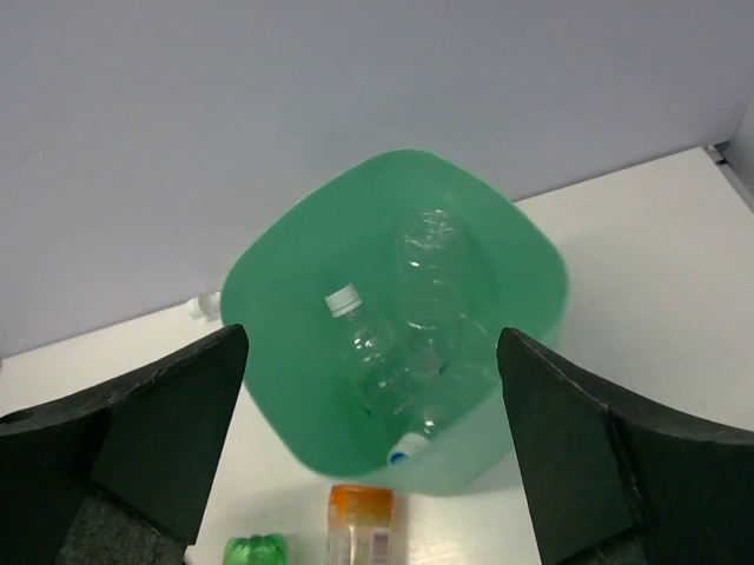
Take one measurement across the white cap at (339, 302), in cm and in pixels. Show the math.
True size: about 3.0 cm
Endpoints: (330, 308), (357, 293)
Apparent size = sqrt((357 - 330)^2 + (308 - 293)^2) = 31 px
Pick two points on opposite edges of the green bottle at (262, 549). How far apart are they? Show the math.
True size: about 5.9 cm
Endpoints: (225, 549), (286, 549)
Apparent size = 286 - 225 = 61 px
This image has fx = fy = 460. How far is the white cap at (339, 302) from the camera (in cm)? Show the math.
Depth = focal length * true size / apparent size = 460 * 3.0 / 31 = 44.5 cm
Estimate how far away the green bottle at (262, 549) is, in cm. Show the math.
Depth = focal length * true size / apparent size = 460 * 5.9 / 61 = 44.5 cm
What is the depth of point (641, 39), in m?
0.432
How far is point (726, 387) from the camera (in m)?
0.443
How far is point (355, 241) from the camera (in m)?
0.403
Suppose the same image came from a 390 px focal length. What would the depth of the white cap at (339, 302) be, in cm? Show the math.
Depth = focal length * true size / apparent size = 390 * 3.0 / 31 = 37.7 cm
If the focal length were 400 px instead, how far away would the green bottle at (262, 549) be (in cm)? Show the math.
Depth = focal length * true size / apparent size = 400 * 5.9 / 61 = 38.7 cm
